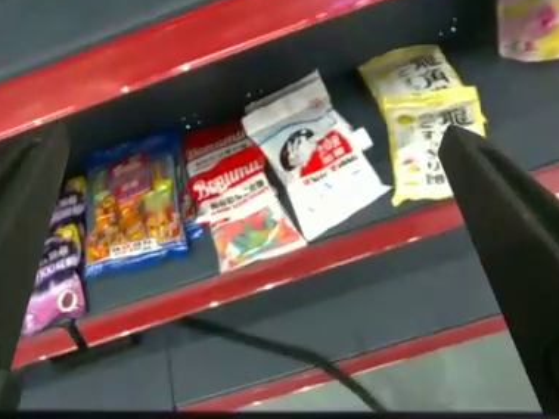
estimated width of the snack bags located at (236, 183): 0.115 m
